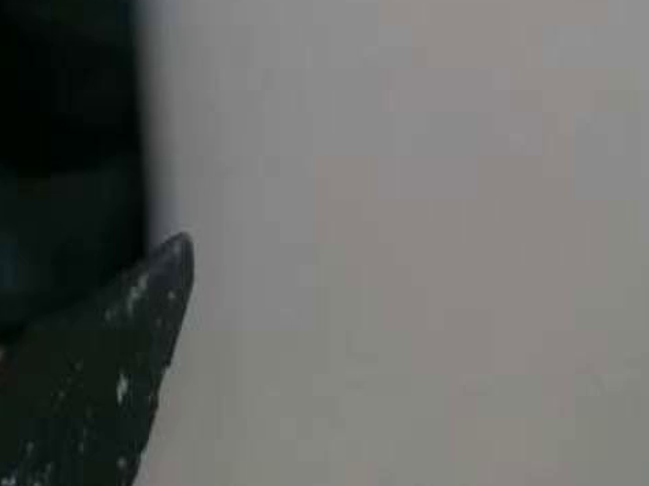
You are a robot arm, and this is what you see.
closer to camera (the point at (364, 135) vs the point at (48, 17)): point at (48, 17)
sensor-to-point at (502, 389) distance (inches): 16.3
lens-to-point at (70, 220) distance (inches): 13.6
camera range to the point at (502, 81) (inches): 14.9
spatial distance the point at (502, 389) to the point at (396, 265) (inches): 3.6
the point at (502, 81) → the point at (48, 17) length (inches): 9.5
viewer distance to the point at (212, 448) (inches): 17.5
sensor-to-point at (396, 265) distance (inches): 16.0
